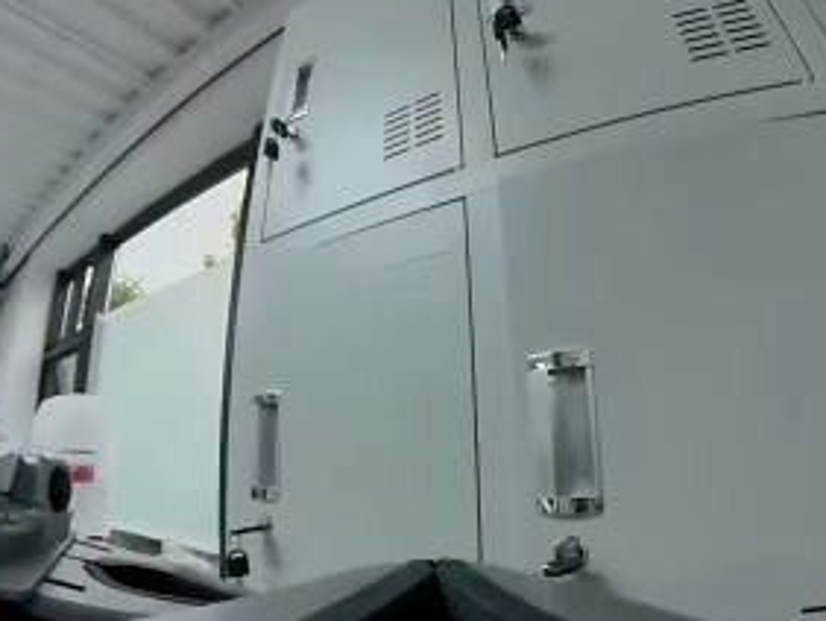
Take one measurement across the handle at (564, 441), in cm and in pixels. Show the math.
Physical size ≈ 11.3 cm
Edge pixels: (557, 348), (570, 518)
Apparent size = √((570 − 557)² + (518 − 348)²) = 170 px
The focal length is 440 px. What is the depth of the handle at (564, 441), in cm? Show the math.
Depth = focal length × physical size ÷ apparent size = 440 × 11.3 ÷ 170 = 29.2 cm
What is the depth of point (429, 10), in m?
0.443
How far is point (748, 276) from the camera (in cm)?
24.6
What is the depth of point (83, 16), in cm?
132.3
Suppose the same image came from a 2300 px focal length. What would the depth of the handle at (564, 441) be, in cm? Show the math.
Depth = focal length × physical size ÷ apparent size = 2300 × 11.3 ÷ 170 = 152.9 cm
